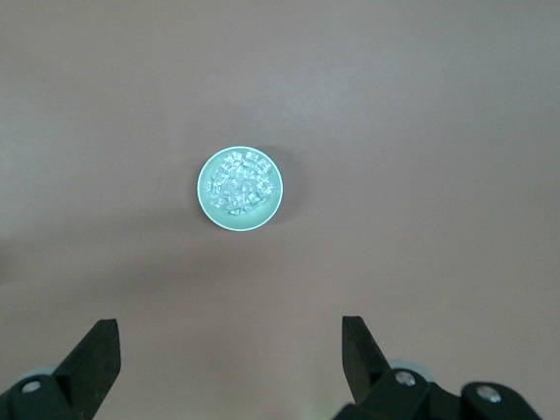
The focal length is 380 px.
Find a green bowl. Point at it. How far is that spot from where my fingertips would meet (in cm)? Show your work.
Where the fingertips would meet: at (230, 324), depth ≈ 16.4 cm
Green bowl: at (252, 219), depth ≈ 61.2 cm
Forward = object depth − fingertip depth = 61.2 − 16.4 = 44.8 cm
Right of the fingertips ≈ 0.5 cm
Down from the fingertips ≈ -0.6 cm
Total distance = √(forward² + right² + down²) = √(44.8² + 0.5² + (-0.6)²) = 44.8 cm
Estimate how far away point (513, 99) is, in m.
0.62
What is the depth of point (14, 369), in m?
0.69
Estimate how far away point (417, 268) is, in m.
0.66
